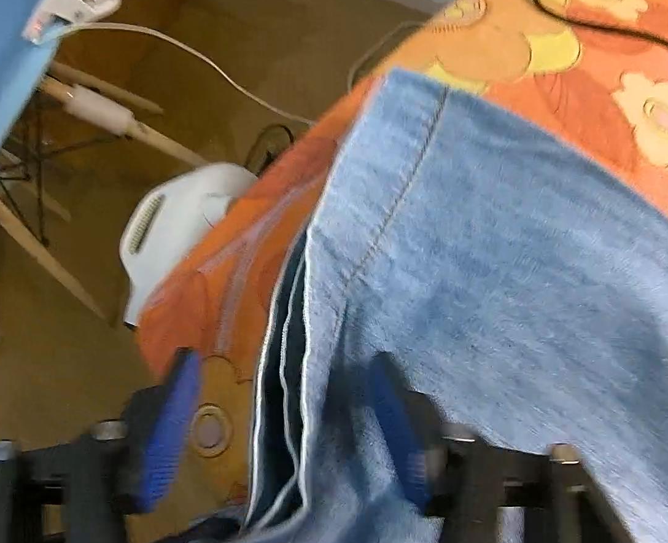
[request] Compute the depth of the spot at <268, 488> in camera coordinates. (Unit: metres) Answer in JSON.
[reply] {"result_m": 0.119}
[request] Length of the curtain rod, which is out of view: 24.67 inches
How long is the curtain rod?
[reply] 24.67 inches
[request] Looking at this photo, is the spot at <202, 156> farther from the camera than the spot at <498, 344>? Answer in JSON.
[reply] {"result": true}
[request] How much larger is the depth of the spot at <40, 351> than that of the spot at <120, 120> (metres)? Answer in JSON.
[reply] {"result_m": 0.266}
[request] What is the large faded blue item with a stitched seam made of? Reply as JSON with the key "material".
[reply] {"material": "denim"}
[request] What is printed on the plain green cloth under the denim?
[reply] The cloth isn't plain green; it's orange with a colorful pattern.
[request] what depth is the pants near <492, 268> at
(Unit: metres) Answer in JSON.
[reply] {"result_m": 0.127}
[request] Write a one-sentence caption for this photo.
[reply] A robot gripper reaches toward blue denim lying on a colorful orange patterned cloth.
